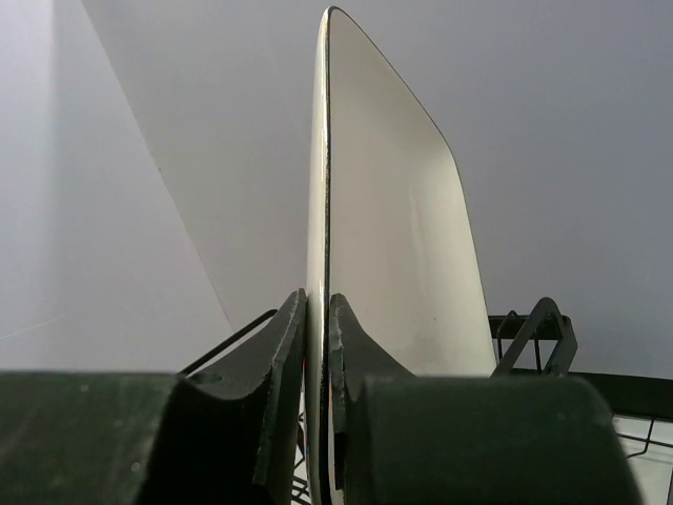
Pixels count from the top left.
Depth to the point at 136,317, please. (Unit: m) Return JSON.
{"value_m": 0.775}
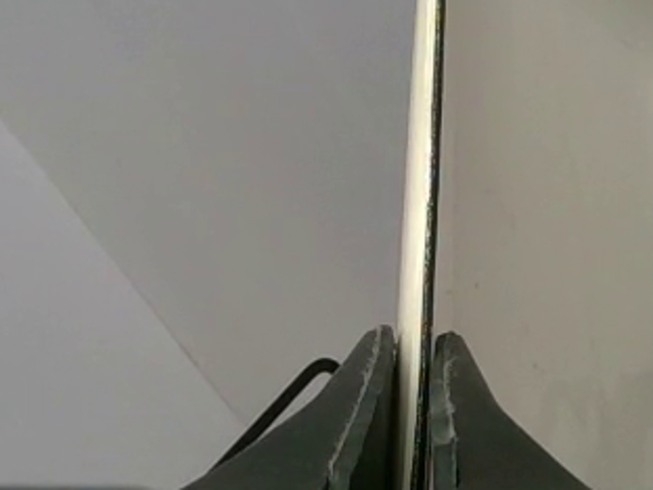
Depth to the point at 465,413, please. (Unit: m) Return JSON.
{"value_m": 0.102}
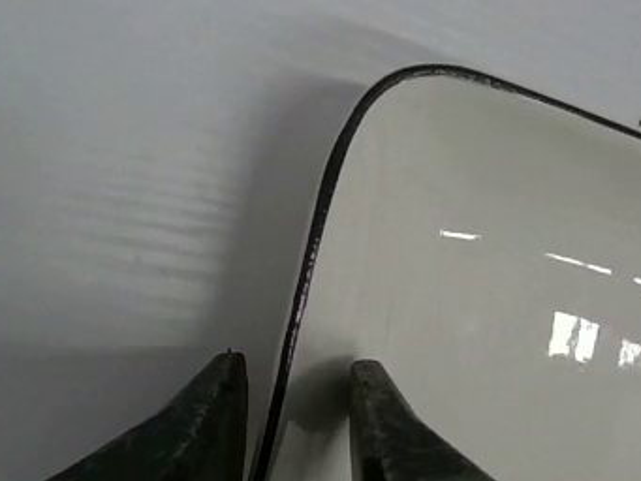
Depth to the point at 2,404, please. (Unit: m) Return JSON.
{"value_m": 0.137}
